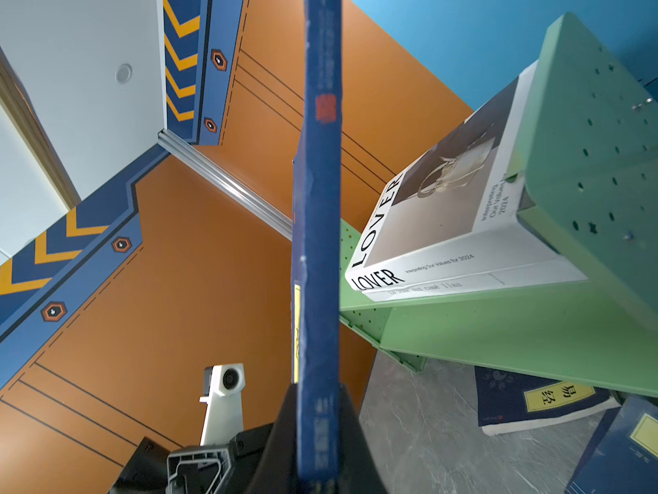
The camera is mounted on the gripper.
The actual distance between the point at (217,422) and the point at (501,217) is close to thirty-three centimetres.
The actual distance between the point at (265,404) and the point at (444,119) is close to seventy-eight centimetres.
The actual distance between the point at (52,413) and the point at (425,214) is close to eighty-two centimetres.
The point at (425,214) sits twenty-eight centimetres from the camera.
